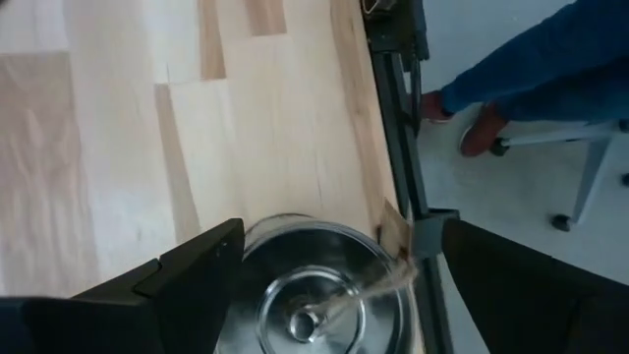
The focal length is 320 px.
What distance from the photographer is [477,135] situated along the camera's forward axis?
3.581 ft

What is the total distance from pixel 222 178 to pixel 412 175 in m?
0.13

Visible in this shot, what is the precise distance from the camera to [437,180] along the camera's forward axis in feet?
3.66

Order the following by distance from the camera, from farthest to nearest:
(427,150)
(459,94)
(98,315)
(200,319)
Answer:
(427,150)
(459,94)
(200,319)
(98,315)

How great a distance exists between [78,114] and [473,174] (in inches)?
46.64

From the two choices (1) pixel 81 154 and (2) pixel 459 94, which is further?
(2) pixel 459 94

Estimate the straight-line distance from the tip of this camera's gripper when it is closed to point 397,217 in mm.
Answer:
111

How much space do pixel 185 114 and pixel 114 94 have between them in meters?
0.04

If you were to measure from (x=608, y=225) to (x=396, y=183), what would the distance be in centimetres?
147.6

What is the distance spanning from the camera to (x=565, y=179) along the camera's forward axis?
1.21 meters

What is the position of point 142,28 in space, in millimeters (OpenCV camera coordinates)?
(-114, -99, 206)

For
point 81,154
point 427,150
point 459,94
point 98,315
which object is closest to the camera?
point 98,315

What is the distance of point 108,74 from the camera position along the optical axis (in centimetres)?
19.9

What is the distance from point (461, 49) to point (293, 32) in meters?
1.15

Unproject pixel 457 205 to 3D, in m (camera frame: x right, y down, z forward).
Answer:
(0.497, 0.088, 1.121)

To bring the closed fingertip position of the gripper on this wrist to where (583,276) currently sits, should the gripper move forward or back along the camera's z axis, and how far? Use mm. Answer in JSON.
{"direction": "back", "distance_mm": 44}

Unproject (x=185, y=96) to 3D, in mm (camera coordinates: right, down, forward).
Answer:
(-86, -54, 206)

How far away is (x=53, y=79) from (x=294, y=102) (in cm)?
14.8

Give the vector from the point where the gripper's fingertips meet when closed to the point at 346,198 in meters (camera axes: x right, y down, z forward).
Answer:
(0.010, -0.007, 0.109)

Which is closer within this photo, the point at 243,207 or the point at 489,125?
the point at 243,207

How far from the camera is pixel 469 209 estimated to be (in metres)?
1.13

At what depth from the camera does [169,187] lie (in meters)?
0.20

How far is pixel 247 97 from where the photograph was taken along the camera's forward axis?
213 millimetres

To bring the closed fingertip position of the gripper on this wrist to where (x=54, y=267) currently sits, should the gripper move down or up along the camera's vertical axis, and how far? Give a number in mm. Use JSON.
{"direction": "down", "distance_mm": 32}

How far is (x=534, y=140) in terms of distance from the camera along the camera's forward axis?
1.11 metres

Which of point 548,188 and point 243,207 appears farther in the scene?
point 548,188

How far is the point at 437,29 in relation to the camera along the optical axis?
115.2 centimetres
